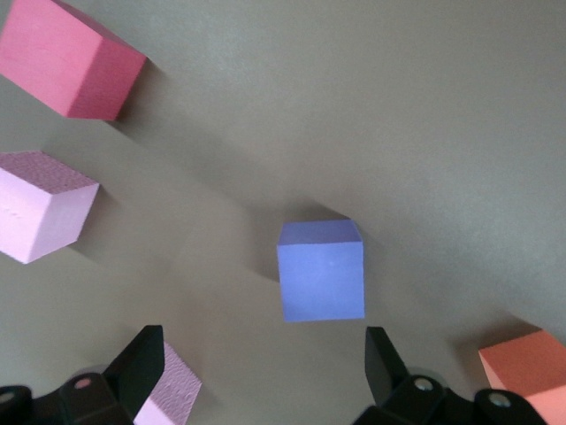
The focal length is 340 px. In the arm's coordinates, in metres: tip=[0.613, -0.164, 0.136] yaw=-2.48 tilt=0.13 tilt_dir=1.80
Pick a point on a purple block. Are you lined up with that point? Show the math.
Purple block: pixel (319, 252)
Spot straight below the gripper: (277, 278)
Error right in the picture ≈ 0.029 m
Error up in the picture ≈ 0.019 m
Picture right, in the arm's axes = (cos(yaw), sin(yaw)) = (cos(-2.48), sin(-2.48)) = (-0.789, -0.614)
Picture up, in the arm's axes = (-sin(yaw), cos(yaw)) = (0.614, -0.789)
Move = error right × picture right + error up × picture up = 0.029 × (-0.789, -0.614) + 0.019 × (0.614, -0.789) = (-0.011, -0.033) m
Goal = tip + move = (0.613, -0.164) + (-0.011, -0.033) = (0.602, -0.197) m
Length of the move = √((-0.011)² + (-0.033)²) = 0.035 m
Lined up (within 0.02 m)? 0.035 ≥ 0.02, so no
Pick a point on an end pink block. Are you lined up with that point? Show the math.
End pink block: pixel (168, 406)
Spot straight below the gripper: (277, 278)
Error right in the picture ≈ -0.099 m
Error up in the picture ≈ -0.124 m
Picture right, in the arm's axes = (cos(yaw), sin(yaw)) = (cos(-2.48), sin(-2.48)) = (-0.789, -0.614)
Picture up, in the arm's axes = (-sin(yaw), cos(yaw)) = (0.614, -0.789)
Move = error right × picture right + error up × picture up = -0.099 × (-0.789, -0.614) + (-0.124) × (0.614, -0.789) = (0.002, 0.159) m
Goal = tip + move = (0.613, -0.164) + (0.002, 0.159) = (0.615, -0.005) m
Length of the move = √(0.002² + 0.159²) = 0.159 m
Lined up (within 0.02 m)? 0.159 ≥ 0.02, so no
